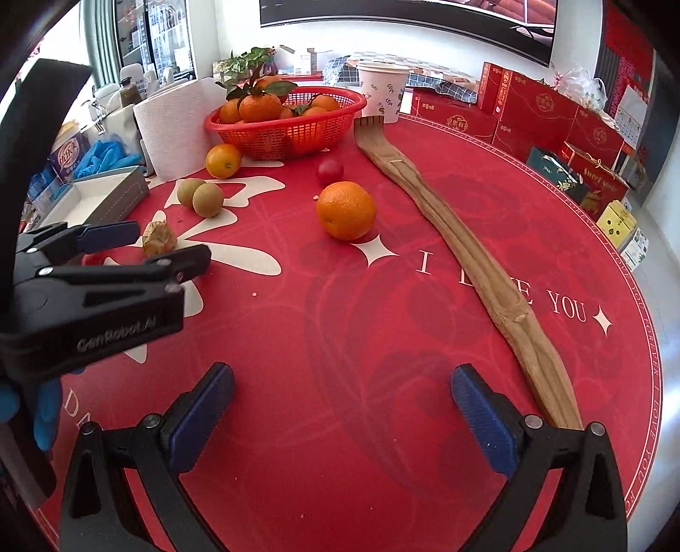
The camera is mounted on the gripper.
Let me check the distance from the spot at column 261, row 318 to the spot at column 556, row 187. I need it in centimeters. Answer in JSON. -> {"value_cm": 37.4}
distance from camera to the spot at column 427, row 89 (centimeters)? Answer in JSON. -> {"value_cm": 103.7}
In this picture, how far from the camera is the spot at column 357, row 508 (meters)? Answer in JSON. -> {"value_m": 0.079}
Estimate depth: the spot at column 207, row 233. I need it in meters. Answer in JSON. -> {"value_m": 0.169}
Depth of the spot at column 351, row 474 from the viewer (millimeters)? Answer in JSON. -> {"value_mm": 88}
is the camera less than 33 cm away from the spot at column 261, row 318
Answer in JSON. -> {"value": true}
